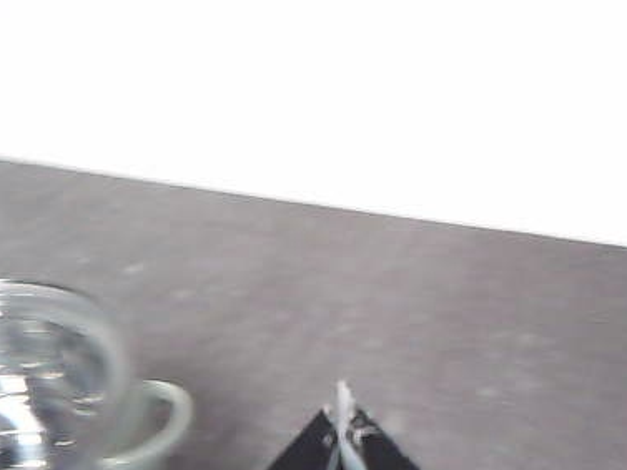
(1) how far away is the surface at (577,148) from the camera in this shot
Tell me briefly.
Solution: Approximately 76.6 cm.
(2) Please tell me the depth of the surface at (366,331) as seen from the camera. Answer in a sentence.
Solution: It's 68.8 cm away.
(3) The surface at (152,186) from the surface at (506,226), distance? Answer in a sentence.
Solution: I'd say 45.2 cm.
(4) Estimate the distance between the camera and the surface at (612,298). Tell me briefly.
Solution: 70.2 cm or so.
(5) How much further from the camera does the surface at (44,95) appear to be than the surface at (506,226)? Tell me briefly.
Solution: 18.3 cm, approximately.
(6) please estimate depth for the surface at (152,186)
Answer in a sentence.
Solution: The surface at (152,186) sits about 98.3 cm away.
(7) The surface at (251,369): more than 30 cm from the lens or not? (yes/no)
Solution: yes
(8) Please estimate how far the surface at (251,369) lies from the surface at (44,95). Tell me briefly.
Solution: Looks like 56.6 cm.
